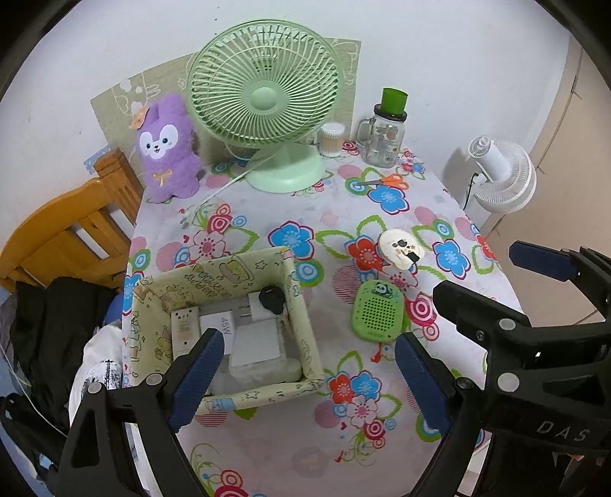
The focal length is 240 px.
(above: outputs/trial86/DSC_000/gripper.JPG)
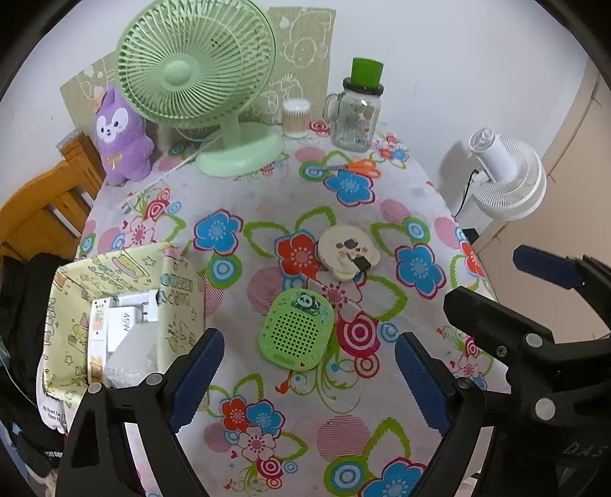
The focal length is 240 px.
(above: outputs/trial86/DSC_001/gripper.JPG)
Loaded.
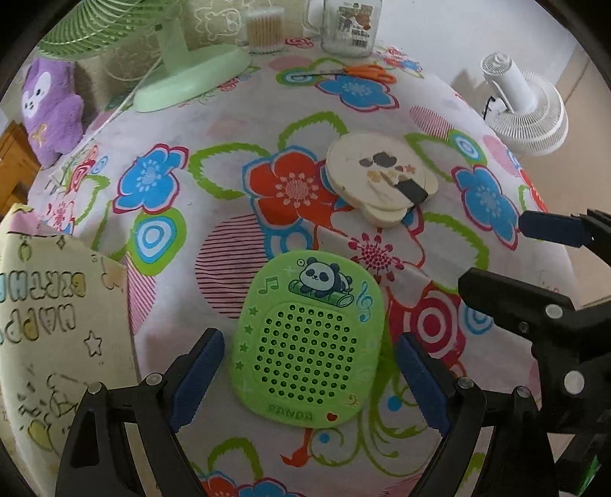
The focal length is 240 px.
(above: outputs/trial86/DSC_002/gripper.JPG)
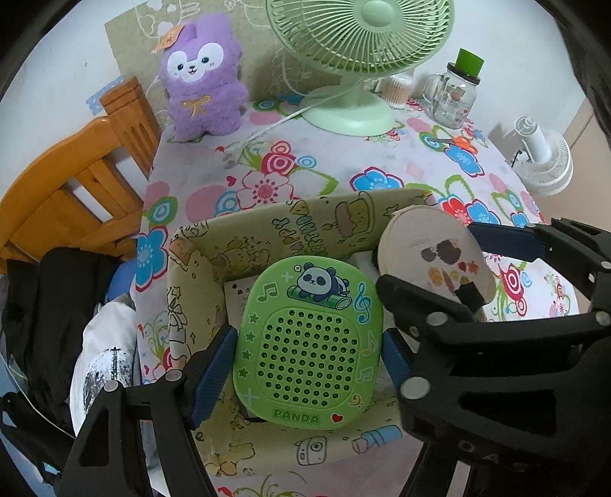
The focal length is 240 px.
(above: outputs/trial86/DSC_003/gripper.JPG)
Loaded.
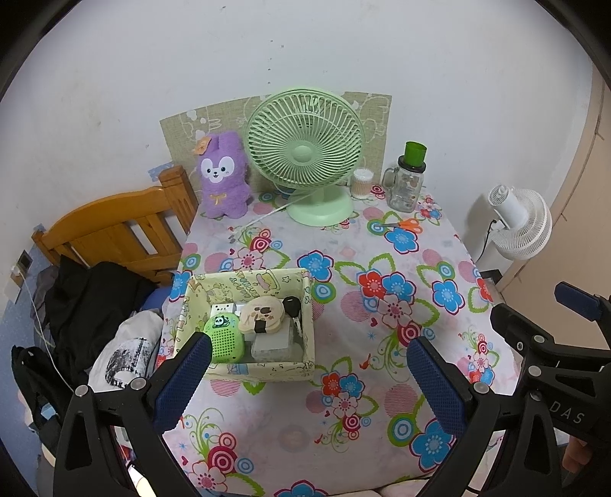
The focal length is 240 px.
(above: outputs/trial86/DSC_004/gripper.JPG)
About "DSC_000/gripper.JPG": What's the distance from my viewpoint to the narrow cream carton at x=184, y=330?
about 27.2 cm
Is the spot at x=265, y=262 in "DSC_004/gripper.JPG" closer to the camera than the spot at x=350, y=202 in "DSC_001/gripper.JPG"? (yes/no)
no
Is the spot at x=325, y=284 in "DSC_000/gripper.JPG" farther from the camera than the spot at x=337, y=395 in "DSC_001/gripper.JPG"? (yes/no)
yes
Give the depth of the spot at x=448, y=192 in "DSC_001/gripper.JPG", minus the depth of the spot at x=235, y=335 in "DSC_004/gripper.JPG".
46.3 cm
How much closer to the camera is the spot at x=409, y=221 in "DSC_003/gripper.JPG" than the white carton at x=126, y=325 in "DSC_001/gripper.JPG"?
8.6 cm
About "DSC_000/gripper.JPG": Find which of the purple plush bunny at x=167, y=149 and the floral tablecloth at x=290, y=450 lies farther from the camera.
the purple plush bunny
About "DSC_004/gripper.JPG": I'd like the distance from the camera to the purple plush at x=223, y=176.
about 50.8 cm
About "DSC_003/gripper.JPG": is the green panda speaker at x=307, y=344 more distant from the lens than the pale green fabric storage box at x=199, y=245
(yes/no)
no
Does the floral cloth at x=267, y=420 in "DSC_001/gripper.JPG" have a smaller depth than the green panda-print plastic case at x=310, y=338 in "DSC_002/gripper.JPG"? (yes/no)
no
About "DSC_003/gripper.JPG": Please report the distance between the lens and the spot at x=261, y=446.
about 10.3 cm
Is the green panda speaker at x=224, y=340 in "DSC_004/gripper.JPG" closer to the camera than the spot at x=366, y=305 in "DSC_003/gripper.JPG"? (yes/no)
no
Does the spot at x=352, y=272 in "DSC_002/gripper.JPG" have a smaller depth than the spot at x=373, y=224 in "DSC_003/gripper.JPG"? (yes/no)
yes
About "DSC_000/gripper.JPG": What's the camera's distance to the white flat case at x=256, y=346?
about 22.9 cm
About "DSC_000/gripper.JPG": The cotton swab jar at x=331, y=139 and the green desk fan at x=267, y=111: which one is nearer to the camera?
the green desk fan
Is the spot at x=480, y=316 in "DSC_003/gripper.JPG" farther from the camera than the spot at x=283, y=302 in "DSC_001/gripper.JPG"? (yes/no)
no
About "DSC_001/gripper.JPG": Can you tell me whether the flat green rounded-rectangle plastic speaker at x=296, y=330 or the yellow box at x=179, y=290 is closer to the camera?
the yellow box
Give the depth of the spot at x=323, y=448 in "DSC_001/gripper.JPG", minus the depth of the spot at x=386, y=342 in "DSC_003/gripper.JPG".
8.7 cm
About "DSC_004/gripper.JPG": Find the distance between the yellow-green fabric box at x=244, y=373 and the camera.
about 26.7 cm
